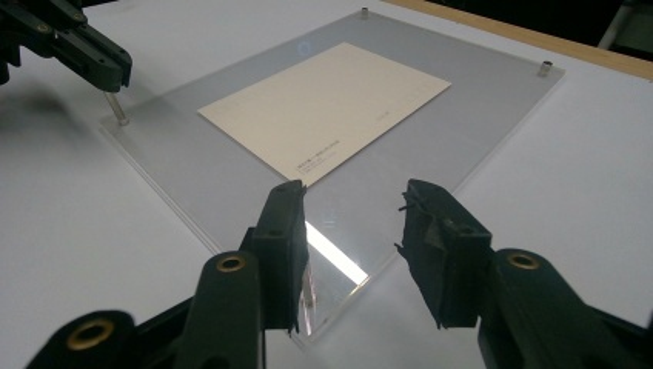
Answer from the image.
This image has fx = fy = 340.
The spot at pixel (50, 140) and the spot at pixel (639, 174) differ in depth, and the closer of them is the spot at pixel (639, 174).
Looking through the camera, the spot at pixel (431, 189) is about 9 centimetres away.
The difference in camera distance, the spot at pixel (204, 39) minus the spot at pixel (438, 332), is 23 centimetres.
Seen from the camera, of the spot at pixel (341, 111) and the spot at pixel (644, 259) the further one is the spot at pixel (341, 111).
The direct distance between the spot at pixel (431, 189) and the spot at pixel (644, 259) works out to 17 centimetres.
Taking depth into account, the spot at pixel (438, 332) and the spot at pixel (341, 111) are 18 centimetres apart.
